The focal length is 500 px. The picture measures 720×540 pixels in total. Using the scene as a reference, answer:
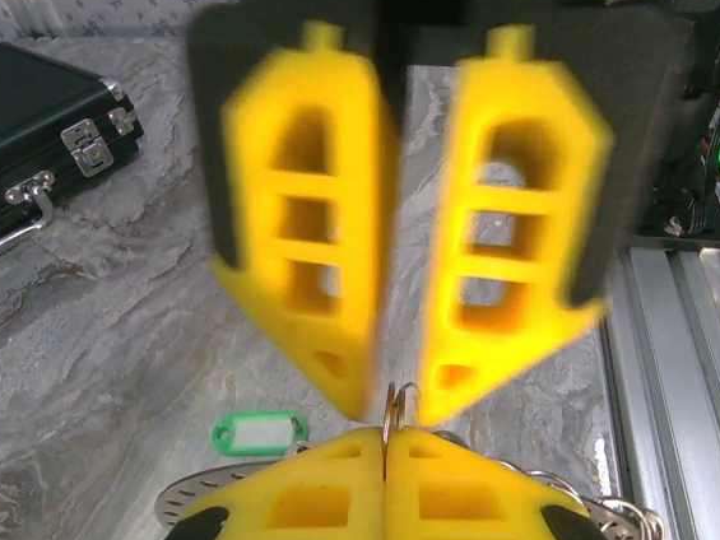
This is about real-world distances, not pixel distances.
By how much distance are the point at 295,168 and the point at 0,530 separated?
10.40 inches

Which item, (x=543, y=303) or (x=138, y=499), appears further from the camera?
(x=138, y=499)

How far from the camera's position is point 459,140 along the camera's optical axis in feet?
0.217

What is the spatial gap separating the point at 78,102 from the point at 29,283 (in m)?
0.142

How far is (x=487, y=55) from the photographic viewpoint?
62mm

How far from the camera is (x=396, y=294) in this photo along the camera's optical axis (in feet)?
1.020

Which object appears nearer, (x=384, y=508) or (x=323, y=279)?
(x=384, y=508)

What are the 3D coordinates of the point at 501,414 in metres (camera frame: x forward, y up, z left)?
(0.251, -0.073, -0.072)

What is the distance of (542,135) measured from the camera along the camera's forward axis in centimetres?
6.6

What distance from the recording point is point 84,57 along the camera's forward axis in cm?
61.5

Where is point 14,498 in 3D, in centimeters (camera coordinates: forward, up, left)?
(24.7, -11.2, 16.9)

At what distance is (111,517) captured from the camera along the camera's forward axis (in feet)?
0.776

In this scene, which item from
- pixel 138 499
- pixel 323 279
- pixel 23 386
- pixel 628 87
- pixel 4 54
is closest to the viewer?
pixel 628 87

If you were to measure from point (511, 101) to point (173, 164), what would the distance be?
417 millimetres

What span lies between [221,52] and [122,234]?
34.5cm

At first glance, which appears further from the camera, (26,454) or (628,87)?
(26,454)

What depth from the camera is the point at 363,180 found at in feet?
0.233

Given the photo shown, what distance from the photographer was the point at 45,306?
33.4cm

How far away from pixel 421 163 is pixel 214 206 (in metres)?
0.338

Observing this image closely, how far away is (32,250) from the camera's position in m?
0.374

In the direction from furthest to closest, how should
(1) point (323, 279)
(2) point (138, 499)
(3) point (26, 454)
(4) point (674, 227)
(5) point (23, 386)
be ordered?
(4) point (674, 227)
(5) point (23, 386)
(3) point (26, 454)
(2) point (138, 499)
(1) point (323, 279)

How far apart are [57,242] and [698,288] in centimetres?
43.9

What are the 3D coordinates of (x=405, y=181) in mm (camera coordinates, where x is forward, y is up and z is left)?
(386, 68, -36)
